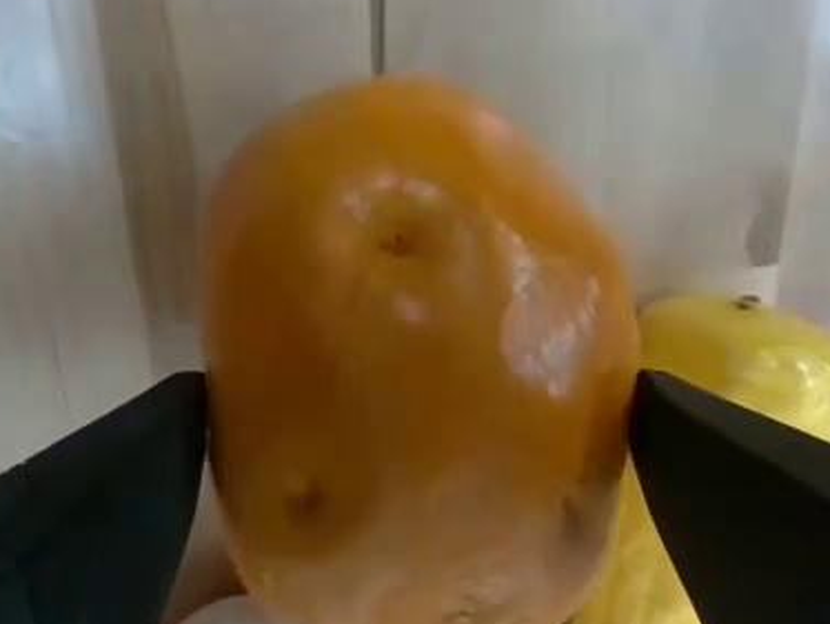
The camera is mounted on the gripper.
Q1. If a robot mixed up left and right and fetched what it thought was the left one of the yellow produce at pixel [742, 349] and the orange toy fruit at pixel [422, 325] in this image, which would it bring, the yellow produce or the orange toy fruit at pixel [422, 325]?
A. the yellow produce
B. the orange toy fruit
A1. A. the yellow produce

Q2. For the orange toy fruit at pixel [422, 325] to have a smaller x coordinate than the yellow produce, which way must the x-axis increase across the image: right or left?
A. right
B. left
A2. A. right

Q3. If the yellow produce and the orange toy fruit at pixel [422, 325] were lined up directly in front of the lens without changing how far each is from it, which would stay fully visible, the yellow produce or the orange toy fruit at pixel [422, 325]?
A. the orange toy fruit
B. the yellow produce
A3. A. the orange toy fruit

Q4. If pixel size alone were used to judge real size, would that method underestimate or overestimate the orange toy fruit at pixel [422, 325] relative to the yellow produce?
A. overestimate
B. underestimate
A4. A. overestimate

